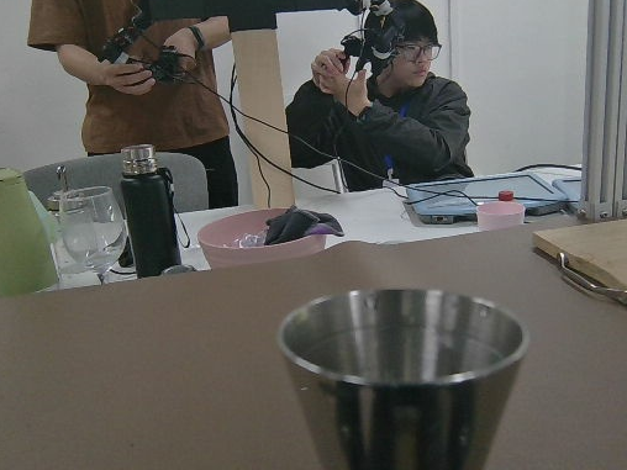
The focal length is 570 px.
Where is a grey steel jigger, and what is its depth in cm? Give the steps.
Location: (395, 434)
Edge pixels: (299, 399), (506, 399)
Size in pixels = 506 − 299 = 207 px
Physical size ≈ 8.3 cm
Distance from the camera = focal length × physical size ÷ size in pixels = 570 × 8.3 ÷ 207 = 22.9 cm
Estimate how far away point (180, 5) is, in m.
1.16
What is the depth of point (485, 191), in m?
1.22
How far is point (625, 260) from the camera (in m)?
0.58
